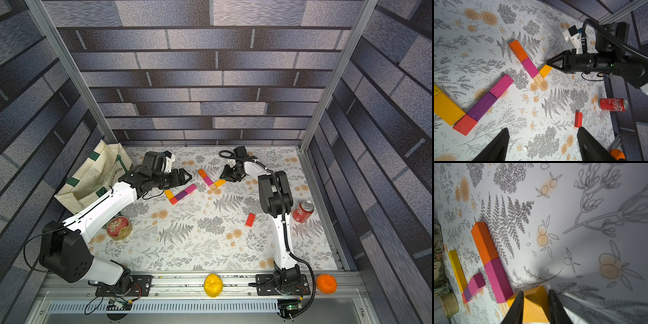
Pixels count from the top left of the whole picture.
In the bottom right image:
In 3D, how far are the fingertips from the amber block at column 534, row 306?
0.4in
